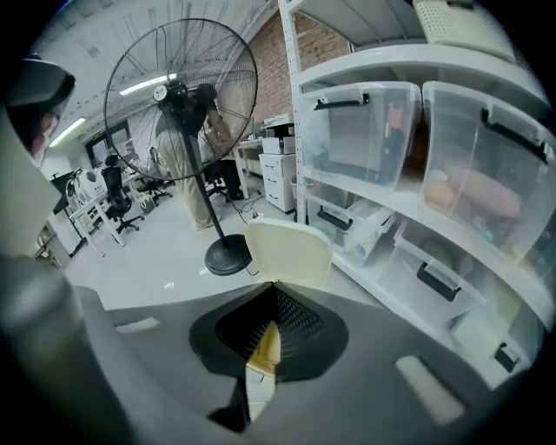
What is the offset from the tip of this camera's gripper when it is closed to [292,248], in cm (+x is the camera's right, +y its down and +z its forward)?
(3.8, 0.3, 14.2)

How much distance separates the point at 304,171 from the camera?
24.32 inches

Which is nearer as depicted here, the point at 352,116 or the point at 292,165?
the point at 352,116

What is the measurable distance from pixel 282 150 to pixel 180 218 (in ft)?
5.190

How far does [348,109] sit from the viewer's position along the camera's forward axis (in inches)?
10.92

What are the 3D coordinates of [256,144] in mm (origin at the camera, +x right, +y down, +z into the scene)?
(-242, -921, 1488)

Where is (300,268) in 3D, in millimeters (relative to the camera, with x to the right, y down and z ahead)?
(54, 112, 287)

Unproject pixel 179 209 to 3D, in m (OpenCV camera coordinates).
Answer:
(-1.533, -0.147, 1.802)

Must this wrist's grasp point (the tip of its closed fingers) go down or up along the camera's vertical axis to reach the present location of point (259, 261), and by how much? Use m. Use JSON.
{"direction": "down", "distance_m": 0.057}

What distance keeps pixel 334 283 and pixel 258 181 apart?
2.080m

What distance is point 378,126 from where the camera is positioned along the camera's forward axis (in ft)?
0.830

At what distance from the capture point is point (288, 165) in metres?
1.088

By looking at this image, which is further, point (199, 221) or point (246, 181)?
point (246, 181)

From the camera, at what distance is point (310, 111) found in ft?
1.264

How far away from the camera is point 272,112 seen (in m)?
1.515

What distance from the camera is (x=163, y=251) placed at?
106.7 cm

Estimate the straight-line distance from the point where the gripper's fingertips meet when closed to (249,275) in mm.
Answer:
801

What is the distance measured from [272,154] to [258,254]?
110.0cm

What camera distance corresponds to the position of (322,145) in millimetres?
436

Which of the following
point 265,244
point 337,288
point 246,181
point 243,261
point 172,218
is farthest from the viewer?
point 246,181

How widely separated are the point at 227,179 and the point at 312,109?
1.491 meters

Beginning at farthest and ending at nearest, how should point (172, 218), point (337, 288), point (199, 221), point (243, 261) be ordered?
point (172, 218), point (199, 221), point (243, 261), point (337, 288)

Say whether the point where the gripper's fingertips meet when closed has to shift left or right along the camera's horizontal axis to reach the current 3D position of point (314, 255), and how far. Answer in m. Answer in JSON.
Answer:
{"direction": "right", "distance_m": 0.079}

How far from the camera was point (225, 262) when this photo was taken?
34.32 inches

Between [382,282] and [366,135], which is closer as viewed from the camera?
[366,135]

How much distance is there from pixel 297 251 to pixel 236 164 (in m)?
1.586

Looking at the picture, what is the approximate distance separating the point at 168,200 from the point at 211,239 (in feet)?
6.747
